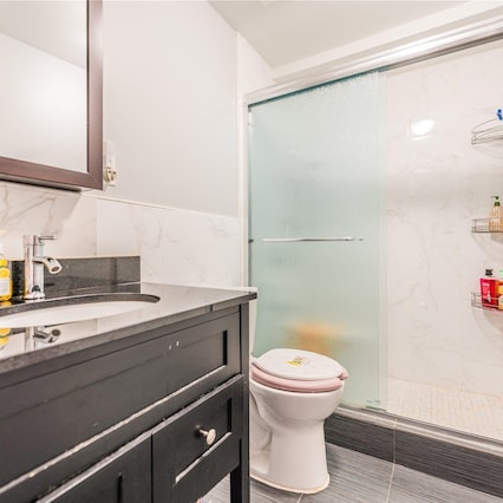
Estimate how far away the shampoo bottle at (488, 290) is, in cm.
184.9
